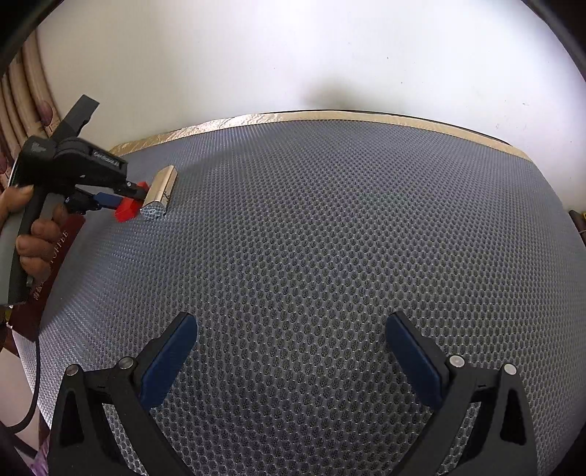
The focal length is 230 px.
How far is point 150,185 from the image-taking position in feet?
0.972

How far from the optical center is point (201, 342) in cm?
13.9

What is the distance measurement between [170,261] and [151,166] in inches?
10.83

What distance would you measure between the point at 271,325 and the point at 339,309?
0.151ft

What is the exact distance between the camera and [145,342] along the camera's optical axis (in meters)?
0.141

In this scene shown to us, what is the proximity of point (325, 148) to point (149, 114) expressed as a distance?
54.4 centimetres

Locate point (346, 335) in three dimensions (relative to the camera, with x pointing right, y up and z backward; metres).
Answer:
(0.035, -0.054, -0.130)

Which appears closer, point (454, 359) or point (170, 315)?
point (454, 359)

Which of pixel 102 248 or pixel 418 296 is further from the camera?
pixel 102 248

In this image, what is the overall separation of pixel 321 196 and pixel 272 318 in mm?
124

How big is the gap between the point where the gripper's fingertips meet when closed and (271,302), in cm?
2.7

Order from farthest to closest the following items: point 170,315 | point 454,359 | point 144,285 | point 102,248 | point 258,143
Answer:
point 258,143 > point 102,248 > point 144,285 > point 170,315 > point 454,359

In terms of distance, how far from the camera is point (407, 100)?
0.327m

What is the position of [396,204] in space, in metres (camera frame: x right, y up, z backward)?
(0.099, 0.041, -0.192)

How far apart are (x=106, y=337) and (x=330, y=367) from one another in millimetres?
196

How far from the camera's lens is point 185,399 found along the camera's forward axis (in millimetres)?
113

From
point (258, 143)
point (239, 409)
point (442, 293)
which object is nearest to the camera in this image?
point (239, 409)

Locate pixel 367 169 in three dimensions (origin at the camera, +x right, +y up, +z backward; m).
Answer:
(0.087, 0.088, -0.232)

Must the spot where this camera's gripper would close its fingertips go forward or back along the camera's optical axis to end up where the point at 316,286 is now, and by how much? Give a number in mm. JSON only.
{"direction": "forward", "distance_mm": 25}

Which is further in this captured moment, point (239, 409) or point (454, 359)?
point (239, 409)

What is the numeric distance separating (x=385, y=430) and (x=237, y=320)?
120 mm

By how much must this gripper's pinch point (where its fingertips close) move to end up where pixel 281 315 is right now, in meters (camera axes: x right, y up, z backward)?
(-0.007, -0.008, -0.016)

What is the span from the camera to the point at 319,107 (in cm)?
39.8

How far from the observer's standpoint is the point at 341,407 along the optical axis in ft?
0.338

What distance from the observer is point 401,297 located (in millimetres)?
139

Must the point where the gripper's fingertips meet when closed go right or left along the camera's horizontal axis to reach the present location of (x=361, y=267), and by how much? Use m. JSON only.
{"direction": "right", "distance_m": 0.051}

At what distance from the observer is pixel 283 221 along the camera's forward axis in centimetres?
19.6
